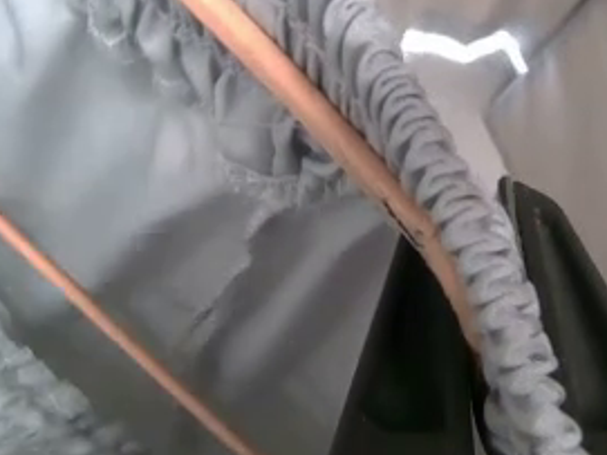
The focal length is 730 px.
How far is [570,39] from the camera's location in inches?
59.19

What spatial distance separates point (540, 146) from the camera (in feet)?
5.244

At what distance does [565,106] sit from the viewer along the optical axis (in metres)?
1.525

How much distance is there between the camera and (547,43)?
61.70 inches

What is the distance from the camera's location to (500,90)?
1.724 meters
